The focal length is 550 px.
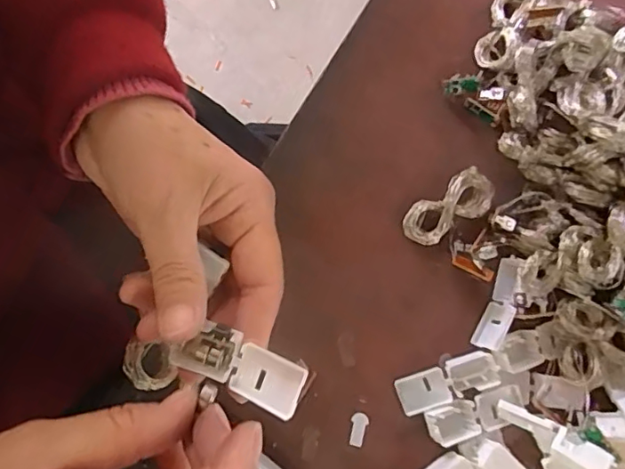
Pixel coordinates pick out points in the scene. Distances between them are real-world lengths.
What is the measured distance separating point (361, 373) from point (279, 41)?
897mm

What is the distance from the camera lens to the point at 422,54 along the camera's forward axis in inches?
13.44

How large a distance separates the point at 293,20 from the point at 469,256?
2.926ft

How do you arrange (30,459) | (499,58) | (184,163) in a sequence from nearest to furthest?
1. (30,459)
2. (184,163)
3. (499,58)

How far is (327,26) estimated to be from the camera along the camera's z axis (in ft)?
3.568

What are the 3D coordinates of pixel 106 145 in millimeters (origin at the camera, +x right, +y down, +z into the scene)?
(-88, -38, 223)

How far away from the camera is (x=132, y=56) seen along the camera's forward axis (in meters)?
0.226

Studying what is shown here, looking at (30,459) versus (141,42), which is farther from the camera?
(141,42)

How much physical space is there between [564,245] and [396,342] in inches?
4.22

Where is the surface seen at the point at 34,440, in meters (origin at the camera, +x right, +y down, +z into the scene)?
(-0.091, 0.066, 0.173)

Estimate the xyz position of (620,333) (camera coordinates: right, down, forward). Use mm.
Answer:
(173, 54, 333)

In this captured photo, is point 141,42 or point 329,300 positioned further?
point 329,300

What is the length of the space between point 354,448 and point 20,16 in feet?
0.929

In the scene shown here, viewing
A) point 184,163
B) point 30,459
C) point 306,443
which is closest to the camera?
point 30,459

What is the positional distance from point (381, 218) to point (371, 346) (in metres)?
0.074

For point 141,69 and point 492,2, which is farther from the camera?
point 492,2

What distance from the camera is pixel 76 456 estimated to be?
174 mm

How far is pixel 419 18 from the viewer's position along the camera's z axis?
34.7 cm

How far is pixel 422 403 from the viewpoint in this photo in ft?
1.046

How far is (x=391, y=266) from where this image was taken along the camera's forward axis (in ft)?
1.084

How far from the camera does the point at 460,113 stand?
1.127ft

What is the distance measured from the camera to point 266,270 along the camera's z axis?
23.1 centimetres

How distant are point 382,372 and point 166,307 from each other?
6.17 inches
